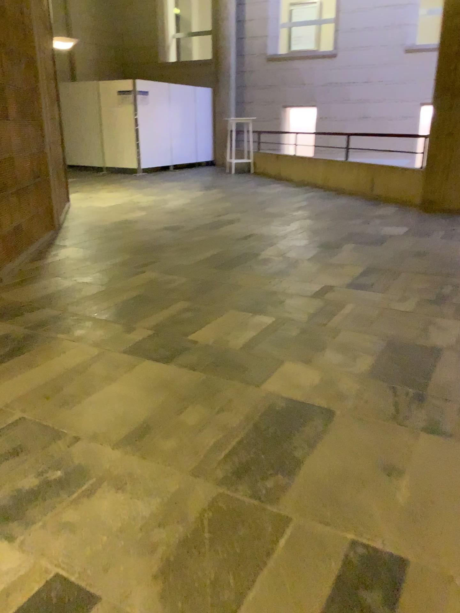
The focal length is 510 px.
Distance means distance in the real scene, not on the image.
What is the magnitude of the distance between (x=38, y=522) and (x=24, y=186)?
10.6ft

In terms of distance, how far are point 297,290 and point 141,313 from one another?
1.05 meters

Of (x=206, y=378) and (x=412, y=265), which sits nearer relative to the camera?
(x=206, y=378)

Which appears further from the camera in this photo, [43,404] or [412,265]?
[412,265]

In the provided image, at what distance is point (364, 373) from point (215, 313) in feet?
3.29

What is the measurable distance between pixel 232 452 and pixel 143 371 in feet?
2.35

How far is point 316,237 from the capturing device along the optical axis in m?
4.82

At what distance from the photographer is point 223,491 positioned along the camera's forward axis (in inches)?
59.8

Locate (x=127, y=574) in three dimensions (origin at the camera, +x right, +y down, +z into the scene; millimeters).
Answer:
(-249, 672, 1242)

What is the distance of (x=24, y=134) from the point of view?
3.98 meters

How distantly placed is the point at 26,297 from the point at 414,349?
2342 mm

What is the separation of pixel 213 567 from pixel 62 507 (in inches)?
19.0

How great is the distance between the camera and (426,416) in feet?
6.25

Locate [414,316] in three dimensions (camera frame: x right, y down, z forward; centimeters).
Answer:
(105, 9, 289)

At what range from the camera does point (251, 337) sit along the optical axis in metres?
2.61

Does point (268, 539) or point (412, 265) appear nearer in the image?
point (268, 539)

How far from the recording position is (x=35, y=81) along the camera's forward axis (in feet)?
13.0

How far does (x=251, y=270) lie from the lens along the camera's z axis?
380 centimetres

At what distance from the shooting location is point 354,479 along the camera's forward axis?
157 cm

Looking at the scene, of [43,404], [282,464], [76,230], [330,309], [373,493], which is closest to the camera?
[373,493]

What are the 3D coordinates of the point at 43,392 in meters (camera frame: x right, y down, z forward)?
(-0.76, 0.38, 2.09)

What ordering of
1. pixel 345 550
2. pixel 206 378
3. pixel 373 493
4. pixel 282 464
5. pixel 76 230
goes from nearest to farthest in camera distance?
pixel 345 550 → pixel 373 493 → pixel 282 464 → pixel 206 378 → pixel 76 230

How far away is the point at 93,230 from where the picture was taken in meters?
4.99
